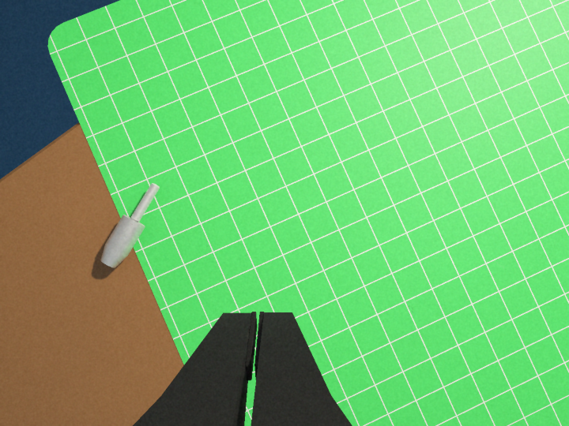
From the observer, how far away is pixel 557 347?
0.713 feet

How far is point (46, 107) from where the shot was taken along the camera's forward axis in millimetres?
1146

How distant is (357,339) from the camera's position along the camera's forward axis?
0.213 meters

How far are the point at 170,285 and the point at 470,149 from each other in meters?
0.150

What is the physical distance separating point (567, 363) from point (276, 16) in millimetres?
206

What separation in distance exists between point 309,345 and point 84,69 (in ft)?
0.521

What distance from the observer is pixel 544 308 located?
0.218m

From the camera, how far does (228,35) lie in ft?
0.718

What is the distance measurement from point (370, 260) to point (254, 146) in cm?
7.3

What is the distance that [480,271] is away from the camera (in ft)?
0.714

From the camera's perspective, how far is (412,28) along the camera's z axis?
0.734 feet

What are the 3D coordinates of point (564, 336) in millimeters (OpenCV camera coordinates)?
(127, 56, 218)

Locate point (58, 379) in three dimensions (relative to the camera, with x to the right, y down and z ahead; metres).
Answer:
(-0.097, 0.071, 0.205)

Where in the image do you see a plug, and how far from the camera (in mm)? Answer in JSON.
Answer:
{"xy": [127, 232], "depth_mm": 200}

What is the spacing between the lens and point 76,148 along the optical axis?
0.695 feet
